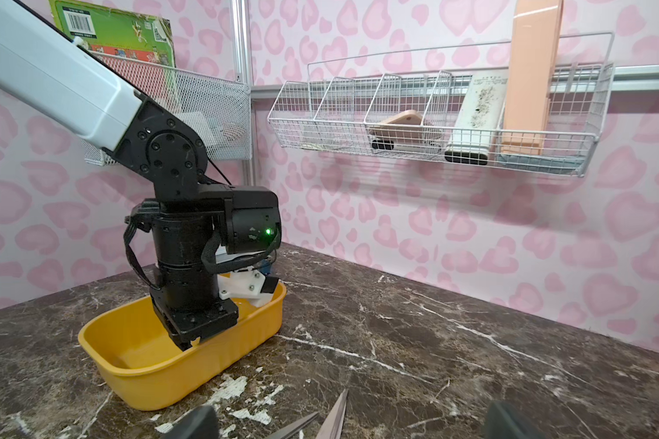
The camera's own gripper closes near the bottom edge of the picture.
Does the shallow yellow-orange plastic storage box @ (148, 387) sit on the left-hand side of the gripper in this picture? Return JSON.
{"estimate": true}
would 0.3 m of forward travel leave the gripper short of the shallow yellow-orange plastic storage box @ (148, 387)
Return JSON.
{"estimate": false}
